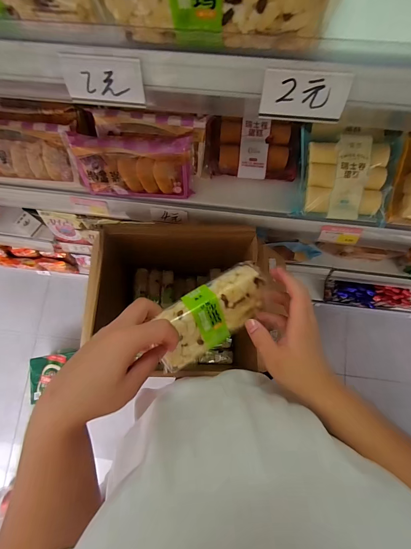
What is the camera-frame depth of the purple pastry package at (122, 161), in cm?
48.2
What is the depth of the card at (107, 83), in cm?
24.6
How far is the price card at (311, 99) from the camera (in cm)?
23.7
